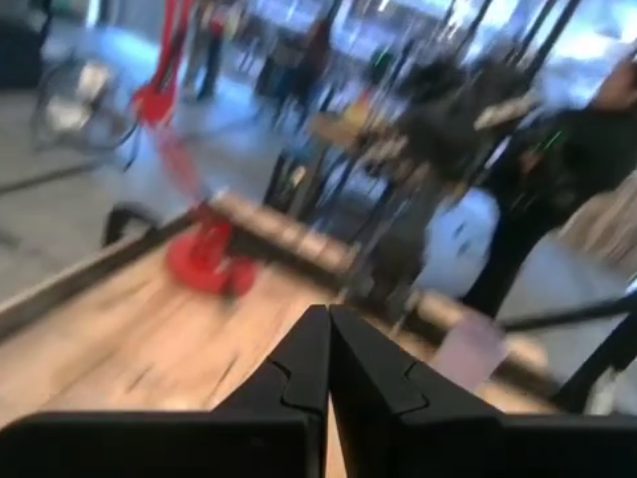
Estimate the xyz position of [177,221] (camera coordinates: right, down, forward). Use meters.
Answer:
(-0.252, -0.032, 0.752)

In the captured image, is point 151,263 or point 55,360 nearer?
point 55,360

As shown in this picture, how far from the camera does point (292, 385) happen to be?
0.064m

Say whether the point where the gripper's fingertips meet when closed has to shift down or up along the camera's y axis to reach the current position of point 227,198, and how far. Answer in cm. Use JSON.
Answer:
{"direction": "up", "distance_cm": 11.1}

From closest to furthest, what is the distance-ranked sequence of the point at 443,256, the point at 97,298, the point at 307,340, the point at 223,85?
the point at 307,340 < the point at 97,298 < the point at 443,256 < the point at 223,85

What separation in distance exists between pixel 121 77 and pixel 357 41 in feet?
7.099

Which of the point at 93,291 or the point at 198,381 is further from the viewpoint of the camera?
the point at 93,291

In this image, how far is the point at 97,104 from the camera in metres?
2.777

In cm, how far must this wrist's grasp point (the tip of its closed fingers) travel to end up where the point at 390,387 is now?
4.4

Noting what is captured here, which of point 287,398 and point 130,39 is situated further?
point 130,39

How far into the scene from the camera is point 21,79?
313.3cm

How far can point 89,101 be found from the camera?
2751 mm

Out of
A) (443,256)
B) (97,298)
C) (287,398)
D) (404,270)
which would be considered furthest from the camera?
(443,256)

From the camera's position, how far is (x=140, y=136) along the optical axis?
3.264 metres

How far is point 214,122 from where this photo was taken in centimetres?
424.6

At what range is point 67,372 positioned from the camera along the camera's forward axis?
447mm

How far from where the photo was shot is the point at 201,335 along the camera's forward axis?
0.574 meters

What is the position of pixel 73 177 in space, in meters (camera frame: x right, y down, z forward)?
(-1.464, -0.369, 2.485)

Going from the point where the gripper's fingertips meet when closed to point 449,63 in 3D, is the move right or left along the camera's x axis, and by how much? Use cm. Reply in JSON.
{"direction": "right", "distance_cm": 13.5}

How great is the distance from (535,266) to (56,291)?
4.213 metres

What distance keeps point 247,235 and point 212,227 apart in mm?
58

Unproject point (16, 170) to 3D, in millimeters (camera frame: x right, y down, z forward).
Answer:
(-1701, -385, 2319)

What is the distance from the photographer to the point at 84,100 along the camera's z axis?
107.76 inches

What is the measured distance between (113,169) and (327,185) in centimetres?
146.8

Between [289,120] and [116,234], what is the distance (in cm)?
389.9

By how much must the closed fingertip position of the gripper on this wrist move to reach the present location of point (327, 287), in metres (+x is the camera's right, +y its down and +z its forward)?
(0.010, 0.068, 0.672)

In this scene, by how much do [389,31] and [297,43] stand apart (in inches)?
34.95
